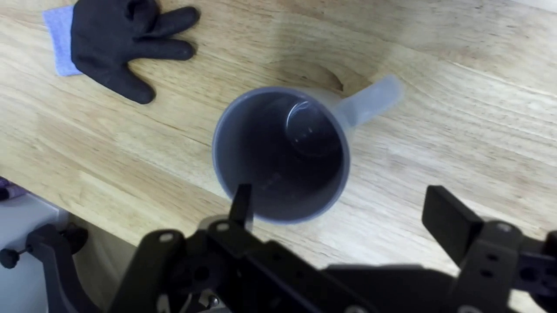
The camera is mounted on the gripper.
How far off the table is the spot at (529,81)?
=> Measured up from the table, the spot at (529,81) is at 0.0 cm.
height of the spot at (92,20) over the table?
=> Measured up from the table, the spot at (92,20) is at 1.7 cm.
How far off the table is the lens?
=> The lens's height over the table is 29.9 cm.
